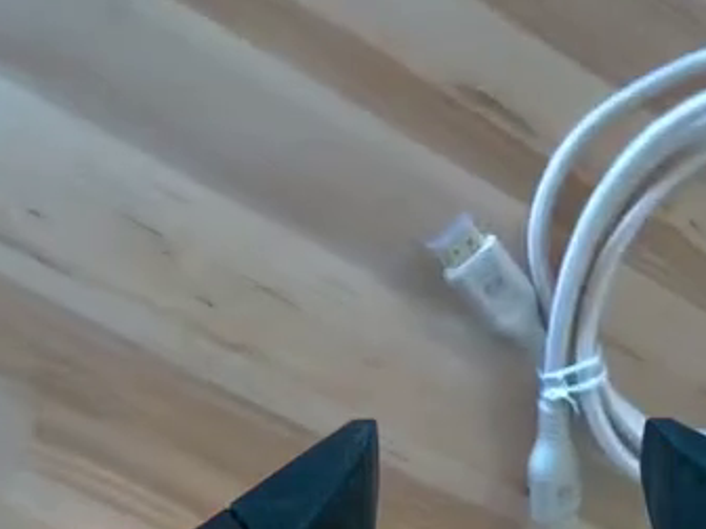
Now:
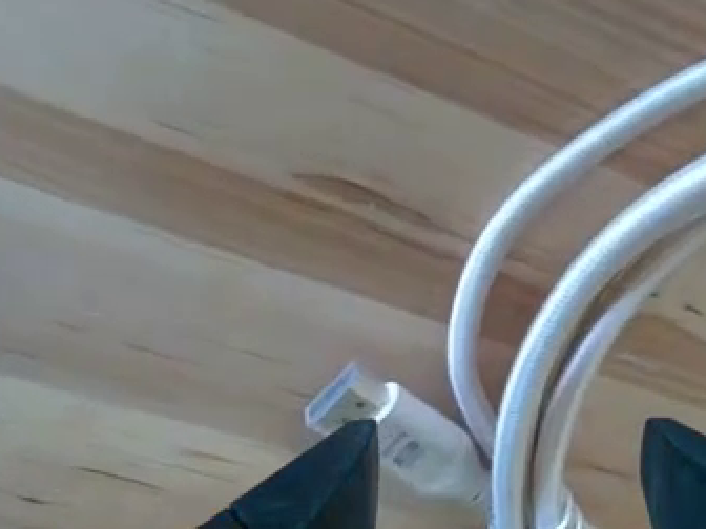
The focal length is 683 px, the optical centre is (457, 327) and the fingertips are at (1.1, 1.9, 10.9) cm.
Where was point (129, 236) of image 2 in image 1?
[338, 108]
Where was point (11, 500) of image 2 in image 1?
[191, 299]
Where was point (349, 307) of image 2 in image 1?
[468, 181]
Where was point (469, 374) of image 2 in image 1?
[541, 247]
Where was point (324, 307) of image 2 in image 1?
[451, 178]
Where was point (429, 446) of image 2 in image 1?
[509, 283]
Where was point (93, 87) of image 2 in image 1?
[340, 1]
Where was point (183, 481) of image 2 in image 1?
[315, 304]
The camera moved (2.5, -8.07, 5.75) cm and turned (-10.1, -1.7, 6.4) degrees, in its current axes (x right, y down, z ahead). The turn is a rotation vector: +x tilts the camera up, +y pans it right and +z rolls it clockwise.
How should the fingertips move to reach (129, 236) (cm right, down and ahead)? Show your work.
Same point in image 1: (338, 108)
Lens distortion: small
Corrected for the turn = (338, 108) rotated by (10.1, 1.7, -6.4) degrees = (318, -17)
Disparity in y = -17 − 236 = -253 px
Pixels from centre = -17 − 327 = -344 px
Depth = (focal length × move down − pixels from centre × move ahead) / disparity = (683 × (-8.07) − (-344) × 5.75) / (-253) = (-5511.81 − (-1978)) / (-253) = -3533.81 / (-253) = 14.0 cm
Right of the camera = (x − centre x) × depth / focal length = (129 − 457) × 14.0 / 683 = -6.7 cm
Down from the camera = (y − centre y) × depth / focal length = (236 − 327) × 14.0 / 683 = -1.9 cm
From the fingertips = (right, down, depth) − fingertips = (-6.7, -1.9, 14.0) − (1.1, 1.9, 10.9) = (-7.8, -3.8, 3.1) cm
Between the fingers? no
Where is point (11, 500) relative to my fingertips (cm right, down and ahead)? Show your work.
Same point in image 1: (191, 299)
Lens distortion: small
Corrected for the turn = (191, 299) rotated by (10.1, 1.7, -6.4) degrees = (201, 207)
Disparity in y = 207 − 500 = -293 px
Pixels from centre = 207 − 327 = -120 px
Depth = (focal length × move down − pixels from centre × move ahead) / disparity = (683 × (-8.07) − (-120) × 5.75) / (-293) = (-5511.81 − (-690)) / (-293) = -4821.81 / (-293) = 16.5 cm
Right of the camera ≈ -10.9 cm
Down from the camera ≈ 4.3 cm
From the fingertips = (right, down, depth) − fingertips = (-10.9, 4.3, 16.5) − (1.1, 1.9, 10.9) = (-12.0, 2.4, 5.6) cm
Between the fingers? no
